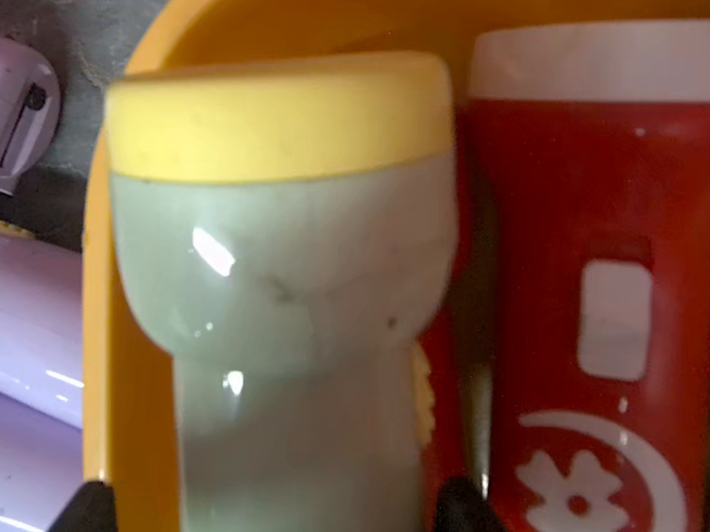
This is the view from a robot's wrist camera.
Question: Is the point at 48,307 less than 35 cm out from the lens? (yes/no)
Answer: yes

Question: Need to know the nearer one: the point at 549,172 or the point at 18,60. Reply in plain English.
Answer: In the comparison between the point at 549,172 and the point at 18,60, the closer to the camera is the point at 549,172.

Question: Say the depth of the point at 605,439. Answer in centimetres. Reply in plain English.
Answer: The point at 605,439 appears at a camera distance of 11.5 cm.

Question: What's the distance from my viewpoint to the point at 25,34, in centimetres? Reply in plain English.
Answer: The camera depth at the point at 25,34 is 17.3 cm.

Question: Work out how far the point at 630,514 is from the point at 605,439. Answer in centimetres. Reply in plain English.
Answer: In the real scene, the point at 630,514 and the point at 605,439 are separated by 1.2 cm, point to point.

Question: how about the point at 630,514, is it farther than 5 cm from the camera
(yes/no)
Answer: yes

